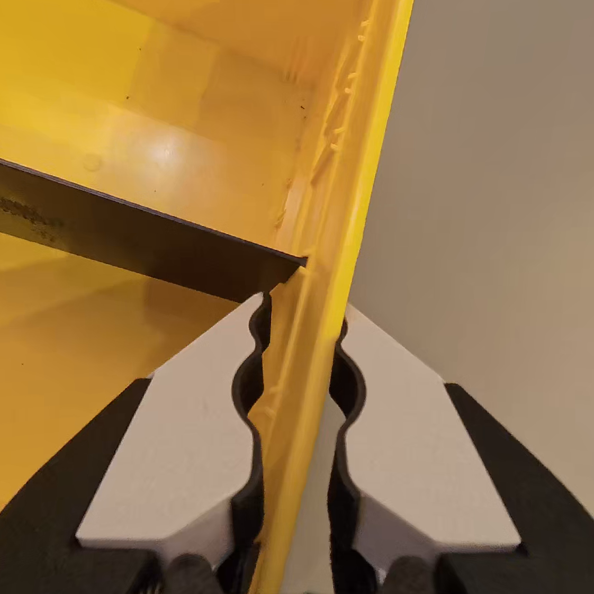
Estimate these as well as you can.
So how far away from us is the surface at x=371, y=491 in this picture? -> Its depth is about 3 inches.
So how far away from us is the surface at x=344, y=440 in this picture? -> Its depth is about 3 inches.
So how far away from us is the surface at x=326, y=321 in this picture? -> Its depth is about 4 inches.
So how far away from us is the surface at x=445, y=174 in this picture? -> Its depth is about 10 inches.
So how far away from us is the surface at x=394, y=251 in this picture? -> Its depth is about 9 inches.
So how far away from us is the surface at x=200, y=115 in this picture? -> Its depth is about 9 inches.
